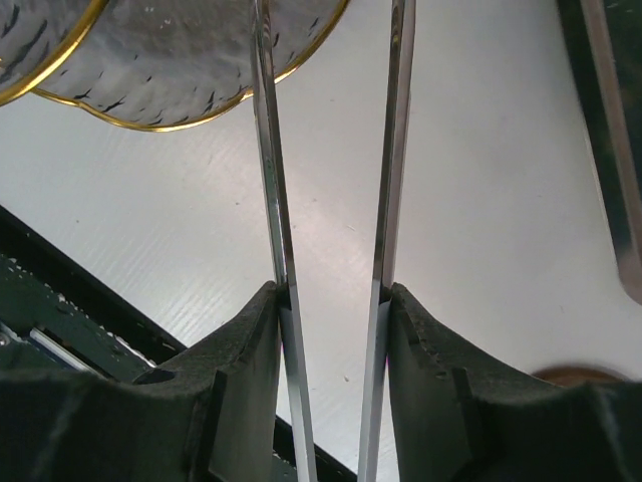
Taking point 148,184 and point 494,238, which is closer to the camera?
point 494,238

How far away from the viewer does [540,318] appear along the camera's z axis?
0.253 metres

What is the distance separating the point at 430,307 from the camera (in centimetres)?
26.6

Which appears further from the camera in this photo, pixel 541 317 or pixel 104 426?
pixel 541 317

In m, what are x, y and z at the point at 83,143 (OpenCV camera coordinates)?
(-0.146, -0.060, 0.273)

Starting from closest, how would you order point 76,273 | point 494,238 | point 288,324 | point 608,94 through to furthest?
1. point 288,324
2. point 608,94
3. point 494,238
4. point 76,273

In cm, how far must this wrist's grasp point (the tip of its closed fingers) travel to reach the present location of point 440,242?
11.8

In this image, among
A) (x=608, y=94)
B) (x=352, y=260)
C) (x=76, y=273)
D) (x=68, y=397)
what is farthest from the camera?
(x=76, y=273)

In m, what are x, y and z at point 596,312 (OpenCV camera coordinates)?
(0.161, 0.042, 0.243)

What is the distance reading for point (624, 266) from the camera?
0.221 m

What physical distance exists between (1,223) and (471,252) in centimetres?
32.4

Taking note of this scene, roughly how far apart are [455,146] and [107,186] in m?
0.215

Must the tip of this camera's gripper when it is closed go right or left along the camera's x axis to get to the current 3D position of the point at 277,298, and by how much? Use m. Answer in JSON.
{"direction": "left", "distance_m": 0.018}

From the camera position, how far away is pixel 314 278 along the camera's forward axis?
0.276 meters

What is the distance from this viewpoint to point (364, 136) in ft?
0.762

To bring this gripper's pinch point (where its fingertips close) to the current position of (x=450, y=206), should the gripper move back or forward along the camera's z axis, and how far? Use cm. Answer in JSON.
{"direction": "forward", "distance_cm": 8.8}

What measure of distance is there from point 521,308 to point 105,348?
302 millimetres

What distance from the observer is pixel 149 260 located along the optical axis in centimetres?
29.9

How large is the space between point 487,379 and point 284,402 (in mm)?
275

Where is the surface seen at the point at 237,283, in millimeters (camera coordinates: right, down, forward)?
(-55, 28, 291)

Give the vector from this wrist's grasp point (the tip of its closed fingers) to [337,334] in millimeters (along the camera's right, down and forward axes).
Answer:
(6, 46, 141)

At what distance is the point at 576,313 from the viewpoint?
246 mm

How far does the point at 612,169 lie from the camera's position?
206mm

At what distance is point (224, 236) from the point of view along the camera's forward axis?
10.93 inches

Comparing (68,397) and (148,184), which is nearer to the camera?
(68,397)

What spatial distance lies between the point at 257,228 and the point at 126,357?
163mm

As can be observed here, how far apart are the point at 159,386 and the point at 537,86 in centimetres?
21.2
